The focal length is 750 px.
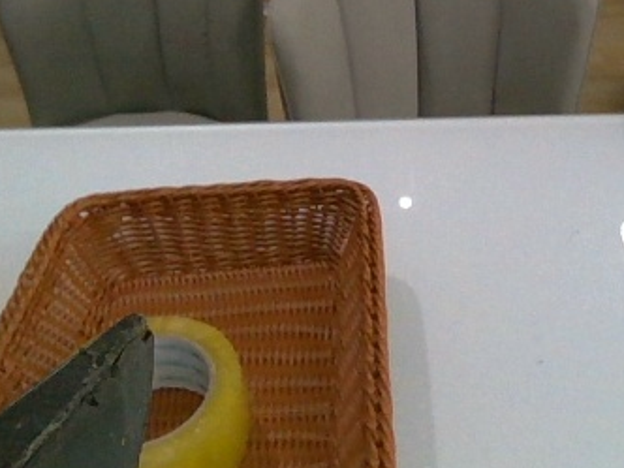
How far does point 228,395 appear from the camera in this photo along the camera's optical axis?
1.453ft

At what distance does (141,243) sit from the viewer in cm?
59.2

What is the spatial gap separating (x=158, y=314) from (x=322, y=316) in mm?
119

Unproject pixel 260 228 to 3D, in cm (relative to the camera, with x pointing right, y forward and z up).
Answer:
(-3.8, 58.4, 0.5)

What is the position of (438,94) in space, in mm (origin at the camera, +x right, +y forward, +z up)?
(194, 1122, 213)

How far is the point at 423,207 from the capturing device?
2.204 ft

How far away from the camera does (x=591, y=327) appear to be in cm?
54.9

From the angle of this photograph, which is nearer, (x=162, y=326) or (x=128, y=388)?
(x=128, y=388)

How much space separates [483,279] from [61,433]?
1.756ft

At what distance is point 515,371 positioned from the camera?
20.42 inches

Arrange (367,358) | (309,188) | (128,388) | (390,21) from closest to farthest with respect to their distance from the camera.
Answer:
(128,388), (367,358), (309,188), (390,21)

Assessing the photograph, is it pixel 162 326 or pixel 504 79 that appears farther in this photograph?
pixel 504 79

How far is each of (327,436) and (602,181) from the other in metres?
0.40

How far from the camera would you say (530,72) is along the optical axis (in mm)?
1073

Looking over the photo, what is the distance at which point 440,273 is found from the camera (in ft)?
1.96

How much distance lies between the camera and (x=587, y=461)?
464 millimetres

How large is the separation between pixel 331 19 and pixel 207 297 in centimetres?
57.3

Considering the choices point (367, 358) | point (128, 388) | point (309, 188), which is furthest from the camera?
point (309, 188)

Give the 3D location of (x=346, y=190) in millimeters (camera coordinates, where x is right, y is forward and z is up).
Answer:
(27, 565, 33)

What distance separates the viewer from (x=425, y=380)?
51.5 cm

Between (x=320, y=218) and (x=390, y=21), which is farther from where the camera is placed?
(x=390, y=21)

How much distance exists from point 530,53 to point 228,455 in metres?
0.81

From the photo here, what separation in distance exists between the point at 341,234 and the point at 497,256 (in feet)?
0.46
